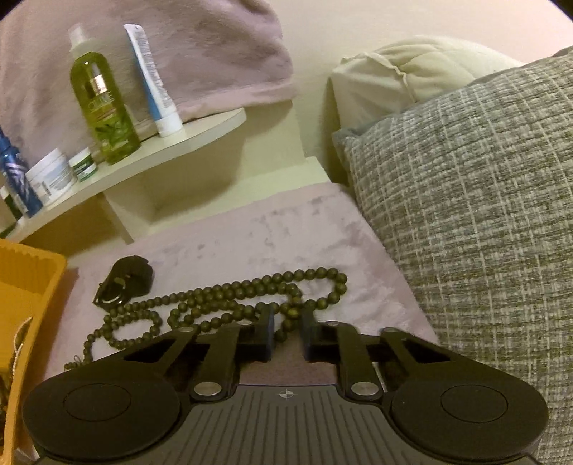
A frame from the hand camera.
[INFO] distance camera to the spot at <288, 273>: 0.194 metres
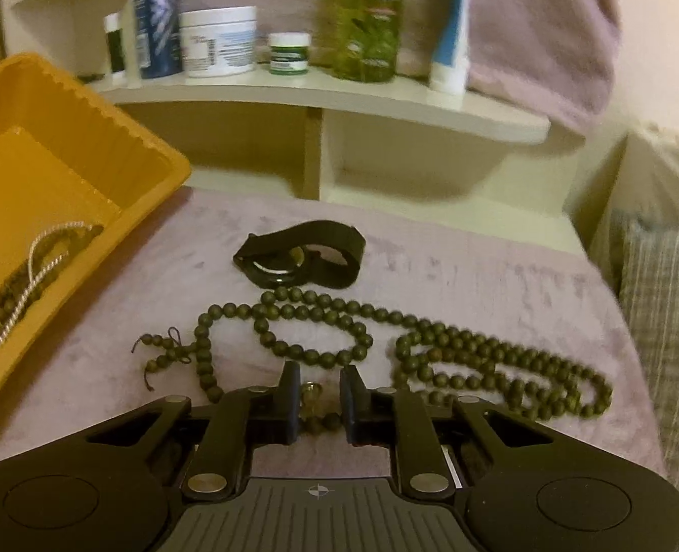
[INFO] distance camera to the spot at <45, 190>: 0.230 metres
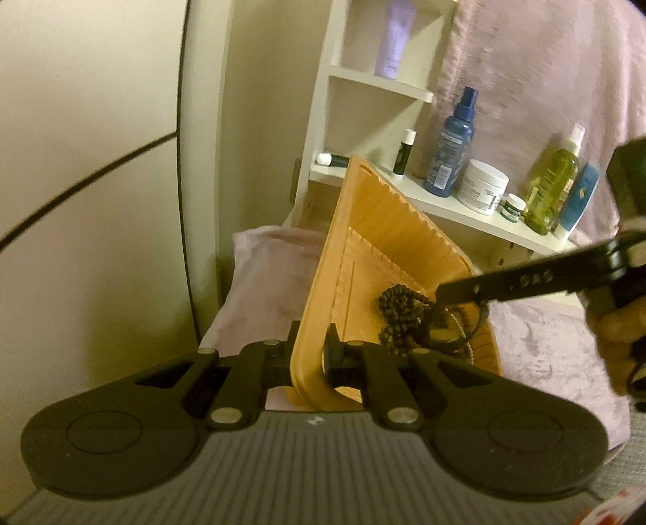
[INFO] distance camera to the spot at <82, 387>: 0.284 metres
